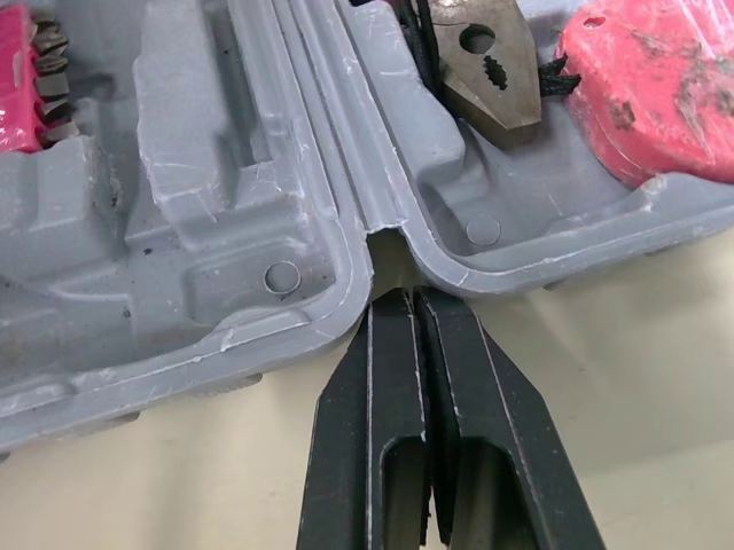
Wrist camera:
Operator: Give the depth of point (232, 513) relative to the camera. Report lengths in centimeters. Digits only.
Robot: 9.2
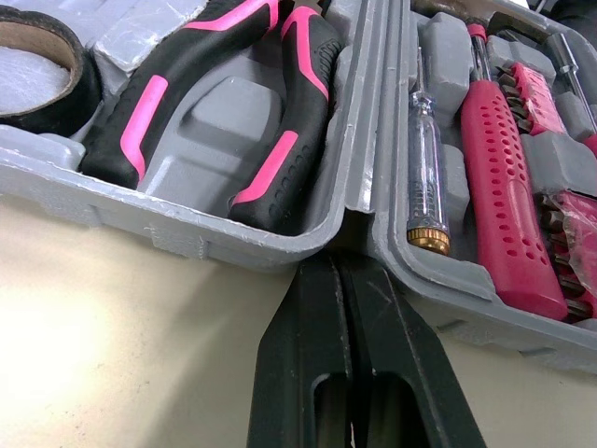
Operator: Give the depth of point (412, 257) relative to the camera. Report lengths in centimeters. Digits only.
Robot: 8.3
